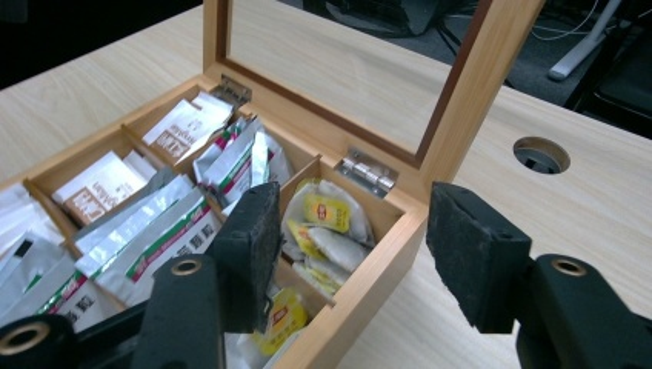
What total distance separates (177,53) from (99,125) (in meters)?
0.15

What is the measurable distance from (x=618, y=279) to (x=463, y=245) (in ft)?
0.80

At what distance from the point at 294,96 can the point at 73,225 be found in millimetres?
174

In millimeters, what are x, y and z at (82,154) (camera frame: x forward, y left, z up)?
(240, 175, 22)

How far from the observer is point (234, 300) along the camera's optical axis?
7.5 centimetres

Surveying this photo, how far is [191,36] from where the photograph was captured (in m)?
0.49

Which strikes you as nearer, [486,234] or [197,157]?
[486,234]

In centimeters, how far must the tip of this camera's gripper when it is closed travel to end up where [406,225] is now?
8.4

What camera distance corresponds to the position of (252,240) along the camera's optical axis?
7.3 centimetres

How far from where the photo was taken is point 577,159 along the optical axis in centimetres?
31.2

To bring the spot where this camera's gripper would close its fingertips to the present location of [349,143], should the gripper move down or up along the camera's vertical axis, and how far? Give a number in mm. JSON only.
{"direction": "up", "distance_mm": 35}

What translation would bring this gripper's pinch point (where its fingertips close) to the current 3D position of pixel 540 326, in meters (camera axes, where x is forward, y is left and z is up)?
(-0.048, -0.033, -0.019)

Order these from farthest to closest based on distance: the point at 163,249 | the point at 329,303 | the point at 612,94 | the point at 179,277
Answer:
the point at 612,94, the point at 163,249, the point at 329,303, the point at 179,277

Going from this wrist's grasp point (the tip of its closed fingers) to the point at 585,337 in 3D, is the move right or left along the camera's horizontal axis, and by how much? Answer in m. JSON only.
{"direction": "right", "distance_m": 0.030}

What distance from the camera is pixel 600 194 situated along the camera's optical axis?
286 millimetres

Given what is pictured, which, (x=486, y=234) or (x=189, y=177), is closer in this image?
(x=486, y=234)

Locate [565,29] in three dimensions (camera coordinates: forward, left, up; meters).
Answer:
(1.660, -1.207, 0.780)

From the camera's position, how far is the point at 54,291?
16.5 centimetres

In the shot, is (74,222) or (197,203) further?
(74,222)

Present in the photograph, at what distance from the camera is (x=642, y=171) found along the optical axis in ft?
0.98

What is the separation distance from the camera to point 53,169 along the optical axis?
229 millimetres

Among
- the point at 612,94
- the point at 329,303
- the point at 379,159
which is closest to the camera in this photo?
the point at 329,303

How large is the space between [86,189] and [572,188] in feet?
1.29

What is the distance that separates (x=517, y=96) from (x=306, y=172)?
29.3 centimetres

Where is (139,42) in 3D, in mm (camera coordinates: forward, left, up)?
(482, 270, 209)

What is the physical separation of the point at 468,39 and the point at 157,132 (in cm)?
23.1

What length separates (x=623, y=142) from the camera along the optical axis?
0.32m
